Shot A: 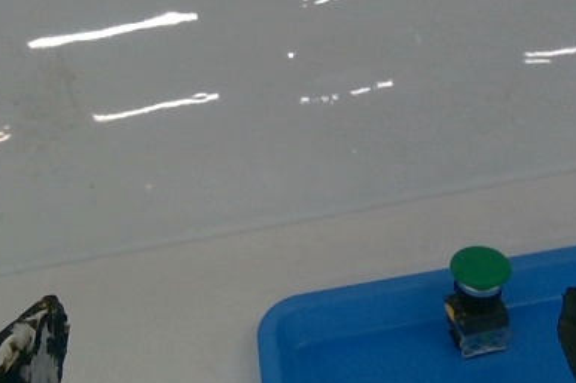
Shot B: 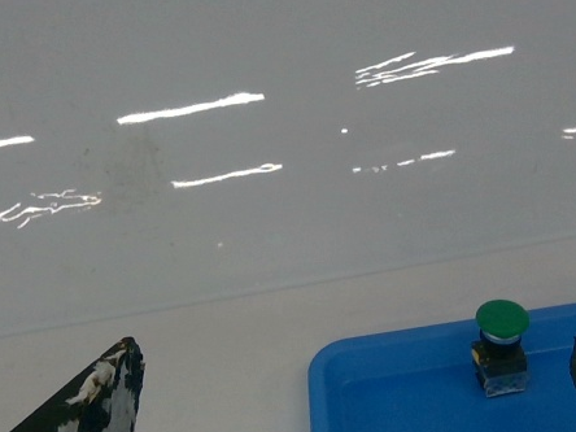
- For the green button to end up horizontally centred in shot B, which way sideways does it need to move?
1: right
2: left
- 2
